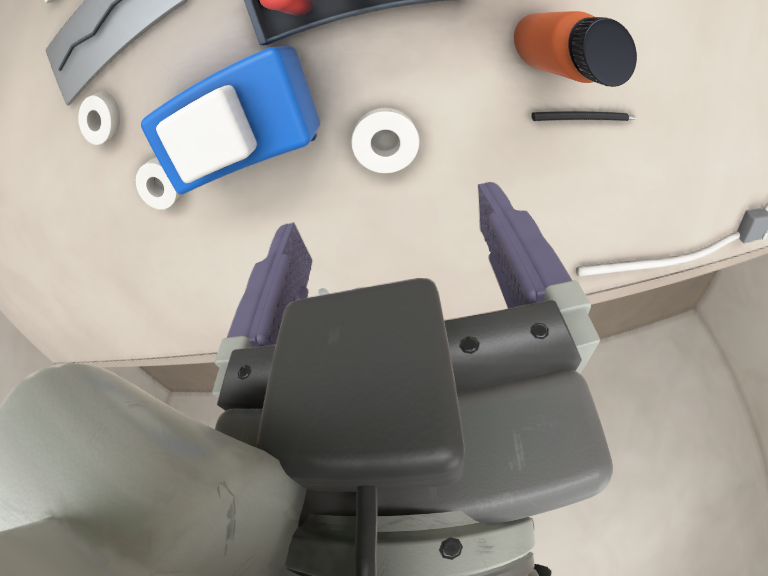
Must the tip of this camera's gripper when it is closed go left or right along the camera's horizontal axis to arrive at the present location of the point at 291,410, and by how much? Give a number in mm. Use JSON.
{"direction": "left", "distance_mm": 17}

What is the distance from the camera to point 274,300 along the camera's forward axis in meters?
0.114

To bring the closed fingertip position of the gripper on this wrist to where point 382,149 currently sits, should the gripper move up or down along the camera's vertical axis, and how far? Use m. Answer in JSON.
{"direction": "up", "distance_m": 0.107}

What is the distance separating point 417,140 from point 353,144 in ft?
0.198

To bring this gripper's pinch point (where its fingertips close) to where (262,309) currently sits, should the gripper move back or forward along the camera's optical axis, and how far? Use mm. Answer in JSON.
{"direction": "back", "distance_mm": 45}

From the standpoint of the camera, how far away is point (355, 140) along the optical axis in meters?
0.261

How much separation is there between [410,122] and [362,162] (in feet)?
0.200

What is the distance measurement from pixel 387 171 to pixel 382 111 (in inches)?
2.43

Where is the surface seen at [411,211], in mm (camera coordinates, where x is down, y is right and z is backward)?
(-88, 32, -339)

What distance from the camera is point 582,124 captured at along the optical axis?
250 millimetres

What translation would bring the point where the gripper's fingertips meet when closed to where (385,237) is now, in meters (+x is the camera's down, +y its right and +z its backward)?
(-0.028, -0.001, -0.211)

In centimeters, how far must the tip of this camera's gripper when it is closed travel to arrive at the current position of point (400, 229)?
20.6

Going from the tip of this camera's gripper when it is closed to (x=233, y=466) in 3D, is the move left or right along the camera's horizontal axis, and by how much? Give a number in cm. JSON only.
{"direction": "left", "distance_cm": 1.9}

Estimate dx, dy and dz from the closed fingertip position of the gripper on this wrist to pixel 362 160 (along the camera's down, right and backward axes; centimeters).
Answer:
(-9.0, -2.3, -12.1)

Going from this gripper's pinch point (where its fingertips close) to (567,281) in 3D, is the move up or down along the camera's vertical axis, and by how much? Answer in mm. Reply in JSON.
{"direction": "down", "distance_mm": 32}

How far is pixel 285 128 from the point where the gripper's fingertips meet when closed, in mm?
131

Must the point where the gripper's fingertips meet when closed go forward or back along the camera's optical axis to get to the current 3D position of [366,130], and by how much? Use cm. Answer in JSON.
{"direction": "forward", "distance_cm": 9.9}

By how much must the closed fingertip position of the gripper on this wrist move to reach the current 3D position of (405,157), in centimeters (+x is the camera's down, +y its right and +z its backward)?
(-9.3, 1.8, -12.0)

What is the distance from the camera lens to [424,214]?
1.123ft

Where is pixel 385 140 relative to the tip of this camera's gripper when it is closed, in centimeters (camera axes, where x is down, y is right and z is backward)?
(-11.3, -0.1, -12.3)
